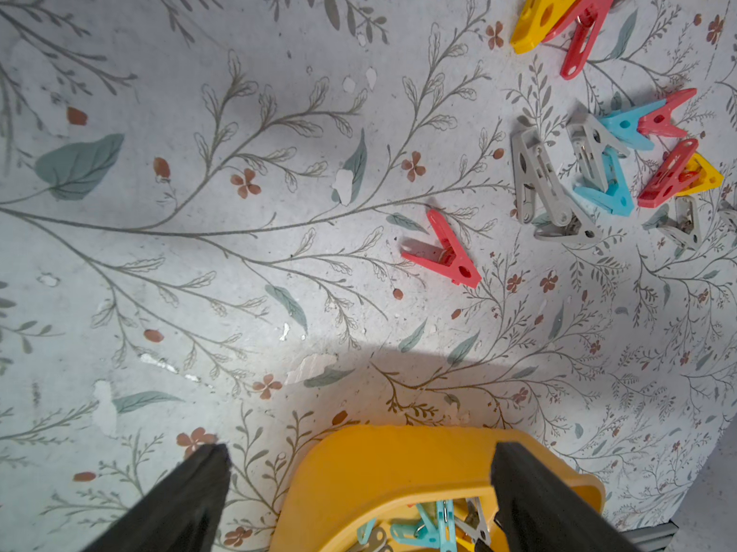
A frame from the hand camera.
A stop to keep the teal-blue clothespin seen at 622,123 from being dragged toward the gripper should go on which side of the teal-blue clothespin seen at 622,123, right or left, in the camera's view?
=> Left
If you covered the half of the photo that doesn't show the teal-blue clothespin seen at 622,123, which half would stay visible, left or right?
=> Right
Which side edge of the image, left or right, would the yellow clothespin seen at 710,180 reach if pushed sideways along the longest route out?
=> Left
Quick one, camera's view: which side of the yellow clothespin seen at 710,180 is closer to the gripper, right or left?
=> Left
